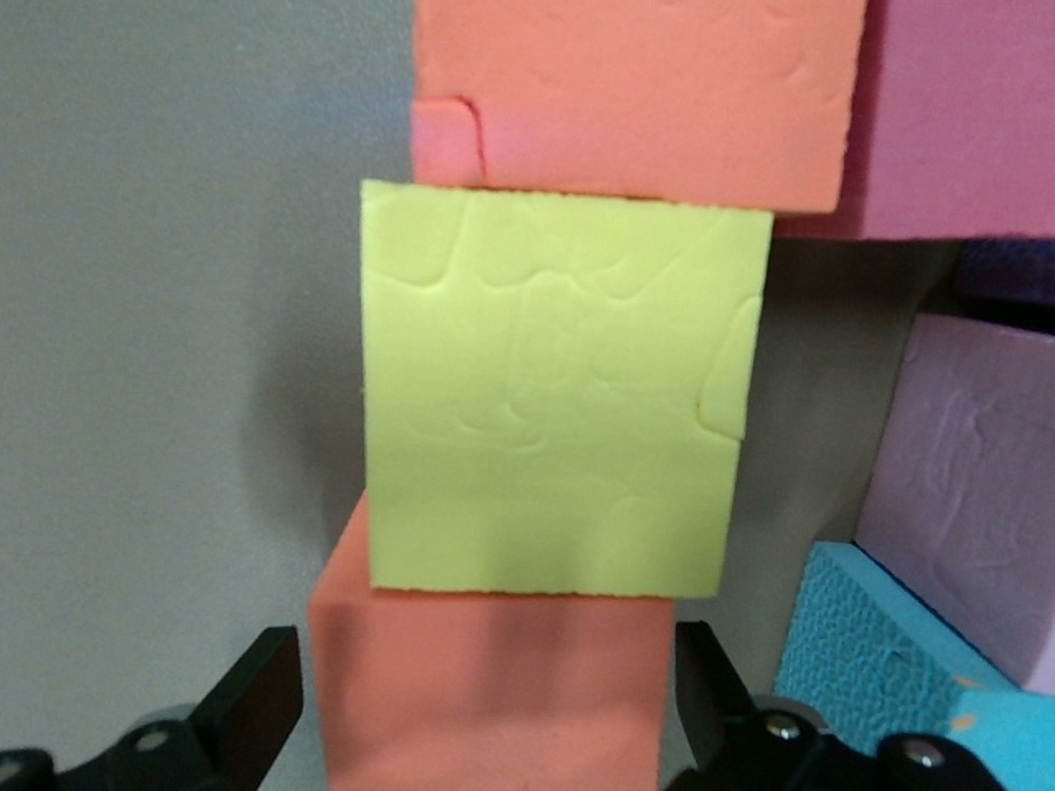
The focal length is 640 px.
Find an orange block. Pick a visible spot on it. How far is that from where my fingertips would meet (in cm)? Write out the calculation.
Where the fingertips would meet: at (489, 630), depth ~ 16.4 cm
Orange block: at (452, 691), depth ~ 10.9 cm
Forward = object depth - fingertip depth = 10.9 - 16.4 = -5.5 cm
Right of the fingertips ~ -0.3 cm
Down from the fingertips ~ -1.0 cm
Straight-line distance = sqrt(forward**2 + right**2 + down**2) = sqrt((-5.5)**2 + (-0.3)**2 + (-1.0)**2) = 5.6 cm
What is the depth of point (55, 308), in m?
0.150
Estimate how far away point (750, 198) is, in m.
0.091
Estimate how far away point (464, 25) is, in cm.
8.4
